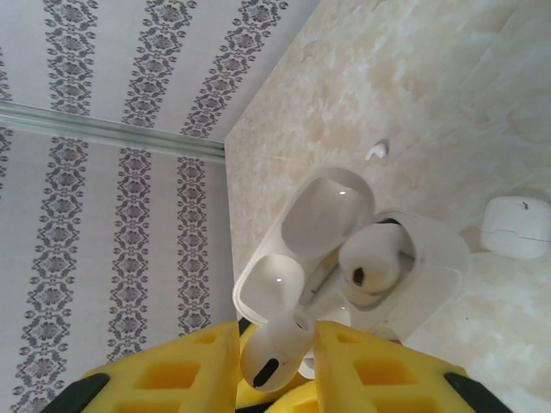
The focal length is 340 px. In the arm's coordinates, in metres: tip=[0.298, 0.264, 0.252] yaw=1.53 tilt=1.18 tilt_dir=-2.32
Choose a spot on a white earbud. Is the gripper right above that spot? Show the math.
White earbud: at (274, 351)
Spot straight below the gripper: (277, 338)
Offset right in the picture: about 0.002 m
Offset up in the picture: about -0.003 m
Picture right, in the arm's axes = (cos(yaw), sin(yaw)) = (cos(1.53), sin(1.53)) = (0.041, 0.999)
Picture up, in the arm's axes = (-sin(yaw), cos(yaw)) = (-0.999, 0.041)
Move = offset right * picture right + offset up * picture up = 0.002 * (0.041, 0.999) + (-0.003) * (-0.999, 0.041) = (0.003, 0.002) m
Target = tip + move = (0.298, 0.264) + (0.003, 0.002) = (0.301, 0.266) m
Distance to move = sqrt(0.003^2 + 0.002^2) = 0.004 m
Lined up (within 0.02 m)? 0.004 < 0.02, so yes
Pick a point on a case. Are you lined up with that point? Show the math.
Case: at (430, 259)
Spot straight below the gripper: (277, 338)
Offset right in the picture: about 0.034 m
Offset up in the picture: about 0.020 m
Picture right, in the arm's axes = (cos(yaw), sin(yaw)) = (cos(1.53), sin(1.53)) = (0.041, 0.999)
Picture up, in the arm's axes = (-sin(yaw), cos(yaw)) = (-0.999, 0.041)
Move = offset right * picture right + offset up * picture up = 0.034 * (0.041, 0.999) + 0.020 * (-0.999, 0.041) = (-0.019, 0.035) m
Target = tip + move = (0.298, 0.264) + (-0.019, 0.035) = (0.279, 0.299) m
Distance to move = sqrt((-0.019)^2 + 0.035^2) = 0.040 m
Lined up (within 0.02 m)? 0.040 >= 0.02, so no
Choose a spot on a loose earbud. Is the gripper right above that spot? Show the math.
Loose earbud: at (376, 151)
Spot straight below the gripper: (277, 338)
Offset right in the picture: about -0.181 m, ignoring height (the point only appears right of the landing spot because of the viewpoint)
Offset up in the picture: about 0.157 m
Picture right, in the arm's axes = (cos(yaw), sin(yaw)) = (cos(1.53), sin(1.53)) = (0.041, 0.999)
Picture up, in the arm's axes = (-sin(yaw), cos(yaw)) = (-0.999, 0.041)
Move = offset right * picture right + offset up * picture up = -0.181 * (0.041, 0.999) + 0.157 * (-0.999, 0.041) = (-0.164, -0.174) m
Target = tip + move = (0.298, 0.264) + (-0.164, -0.174) = (0.134, 0.090) m
Distance to move = sqrt((-0.164)^2 + (-0.174)^2) = 0.239 m
Lined up (within 0.02 m)? 0.239 >= 0.02, so no
